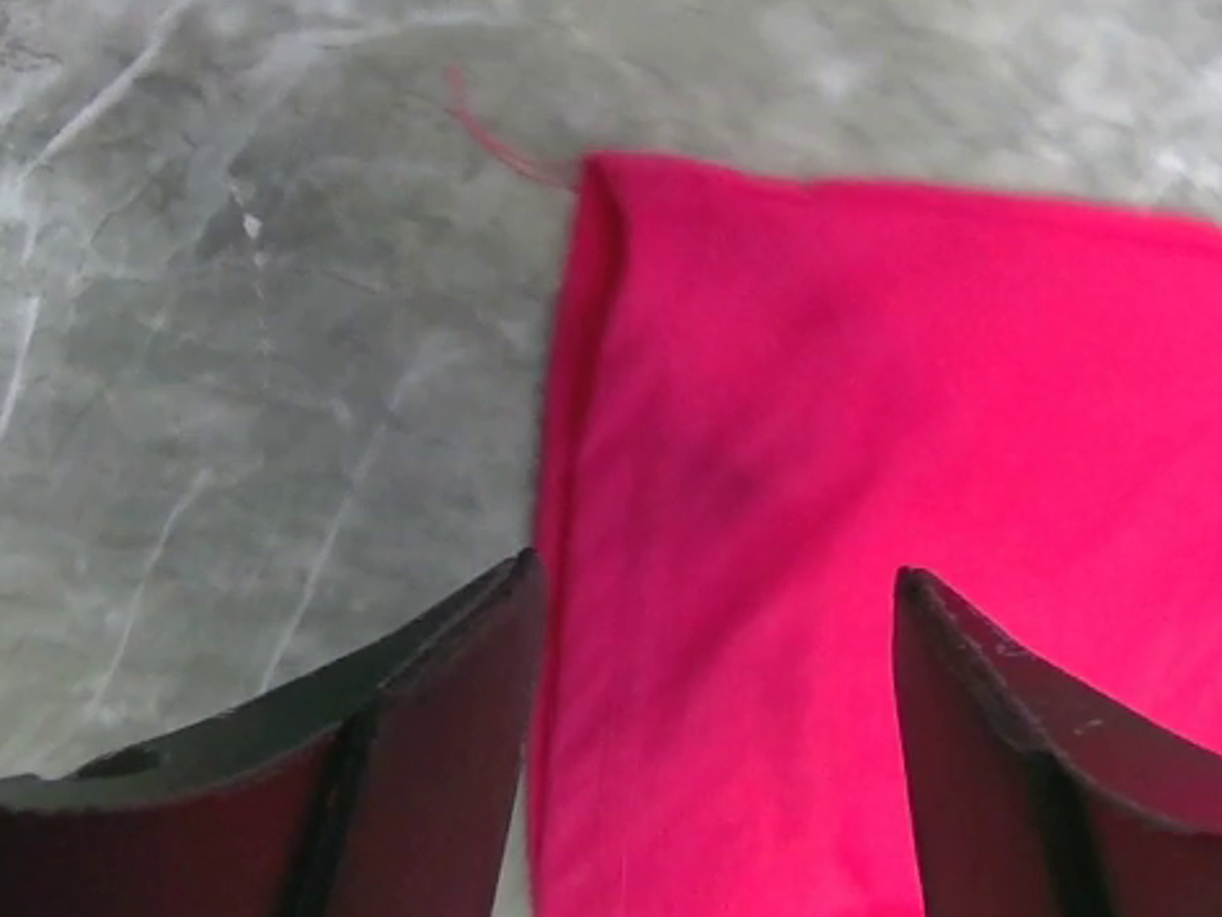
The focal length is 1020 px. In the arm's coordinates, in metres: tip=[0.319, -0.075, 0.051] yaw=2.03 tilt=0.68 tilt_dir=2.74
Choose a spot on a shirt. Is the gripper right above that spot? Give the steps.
Shirt: at (1045, 512)
Where the gripper would land: (608, 481)
Gap right in the image ≈ 0.111 m
Gap up in the image ≈ -0.036 m
Image right, in the arm's axes = (cos(yaw), sin(yaw)) = (cos(2.03), sin(2.03)) = (-0.443, 0.896)
Image up, in the arm's axes = (-sin(yaw), cos(yaw)) = (-0.896, -0.443)
Move = gap right * image right + gap up * image up = 0.111 * (-0.443, 0.896) + (-0.036) * (-0.896, -0.443) = (-0.017, 0.115) m
Goal = tip + move = (0.319, -0.075) + (-0.017, 0.115) = (0.302, 0.040) m
Length of the move = sqrt((-0.017)^2 + 0.115^2) = 0.116 m
Lined up (within 0.02 m)? 0.116 >= 0.02, so no
